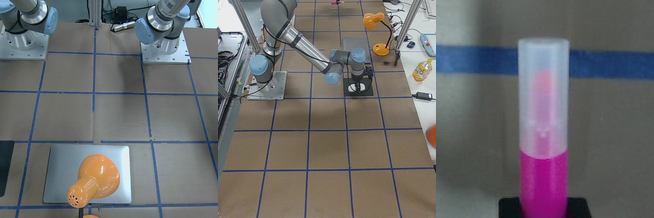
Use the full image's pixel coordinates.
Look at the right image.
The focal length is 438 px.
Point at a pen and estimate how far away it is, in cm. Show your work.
Pixel: (544, 153)
Opposite edges: (521, 166), (566, 166)
Span in pixels = 566 - 521 = 45 px
Actual span ≈ 1.5 cm
Distance = focal length · actual span / span in pixels = 438 · 1.5 / 45 = 14.6 cm
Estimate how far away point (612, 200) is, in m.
0.184
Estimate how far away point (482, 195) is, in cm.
18.4
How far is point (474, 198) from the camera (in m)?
0.184
